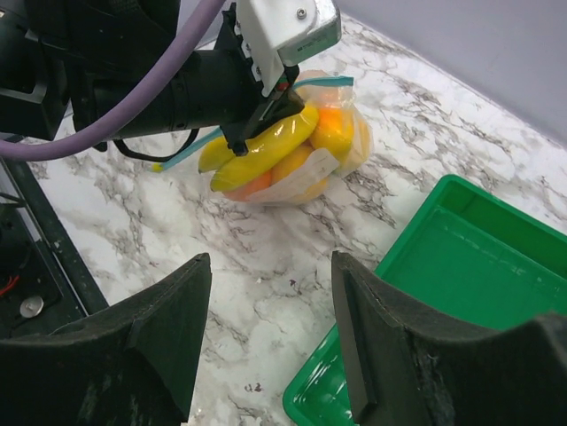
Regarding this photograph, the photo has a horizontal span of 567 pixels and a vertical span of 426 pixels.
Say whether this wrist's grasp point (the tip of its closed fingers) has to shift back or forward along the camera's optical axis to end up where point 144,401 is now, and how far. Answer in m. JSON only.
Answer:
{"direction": "back", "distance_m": 0.070}

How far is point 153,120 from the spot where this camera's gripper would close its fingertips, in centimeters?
14.7

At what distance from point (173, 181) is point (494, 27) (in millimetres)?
585

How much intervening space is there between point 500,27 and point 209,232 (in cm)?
57.1

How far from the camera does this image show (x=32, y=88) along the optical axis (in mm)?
203

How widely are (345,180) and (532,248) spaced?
0.274 meters

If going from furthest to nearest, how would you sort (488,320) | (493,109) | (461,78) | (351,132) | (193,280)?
(461,78)
(493,109)
(488,320)
(351,132)
(193,280)

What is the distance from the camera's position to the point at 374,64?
690 mm

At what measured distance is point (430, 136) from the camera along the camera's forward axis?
594 millimetres

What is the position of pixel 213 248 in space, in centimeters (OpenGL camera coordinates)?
(-10.6, -4.8, -50.2)

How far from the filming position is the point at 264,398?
0.406 meters

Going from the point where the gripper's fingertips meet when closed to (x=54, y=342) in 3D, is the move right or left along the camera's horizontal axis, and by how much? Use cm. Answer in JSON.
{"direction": "left", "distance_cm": 3.3}

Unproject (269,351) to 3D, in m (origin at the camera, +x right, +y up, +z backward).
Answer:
(-0.021, -0.170, -0.432)

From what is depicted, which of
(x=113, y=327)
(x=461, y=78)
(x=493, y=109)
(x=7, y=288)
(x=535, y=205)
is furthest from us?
(x=461, y=78)

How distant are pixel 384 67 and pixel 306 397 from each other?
1.976ft

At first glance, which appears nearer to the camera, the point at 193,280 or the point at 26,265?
the point at 193,280

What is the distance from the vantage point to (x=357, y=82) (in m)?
0.665

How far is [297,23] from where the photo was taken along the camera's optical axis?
20.1 cm

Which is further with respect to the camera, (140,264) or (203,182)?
(203,182)

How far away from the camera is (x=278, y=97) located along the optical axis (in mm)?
257

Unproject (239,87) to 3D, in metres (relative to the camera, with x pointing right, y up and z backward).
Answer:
(-0.035, 0.096, -0.259)

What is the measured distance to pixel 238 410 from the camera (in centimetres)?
40.1

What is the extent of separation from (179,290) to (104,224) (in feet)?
1.608

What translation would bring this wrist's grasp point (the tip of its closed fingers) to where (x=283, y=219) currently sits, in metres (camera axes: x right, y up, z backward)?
(0.002, 0.013, -0.374)

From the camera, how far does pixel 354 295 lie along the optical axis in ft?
0.334

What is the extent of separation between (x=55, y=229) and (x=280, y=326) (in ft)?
1.234

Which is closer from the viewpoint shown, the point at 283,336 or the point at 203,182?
the point at 283,336
